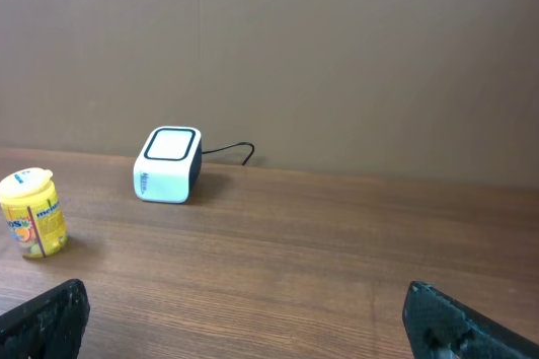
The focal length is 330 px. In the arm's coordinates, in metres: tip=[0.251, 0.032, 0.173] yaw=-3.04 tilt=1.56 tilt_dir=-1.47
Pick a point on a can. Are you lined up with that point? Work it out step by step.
Can: pixel (27, 196)
Where the gripper would land, going straight down: below the picture
Gap right in the picture: about -0.244 m
Gap up in the picture: about 0.245 m
Picture right, in the arm's axes = (cos(yaw), sin(yaw)) = (cos(-3.04), sin(-3.04)) = (-0.995, -0.101)
Picture up, in the arm's axes = (-sin(yaw), cos(yaw)) = (0.101, -0.995)
Move = gap right * picture right + gap up * picture up = -0.244 * (-0.995, -0.101) + 0.245 * (0.101, -0.995) = (0.268, -0.219) m
Target = tip + move = (0.251, 0.032) + (0.268, -0.219) = (0.519, -0.187) m
Length of the move = sqrt(0.268^2 + (-0.219)^2) = 0.346 m
Lined up (within 0.02 m)? 0.346 >= 0.02, so no
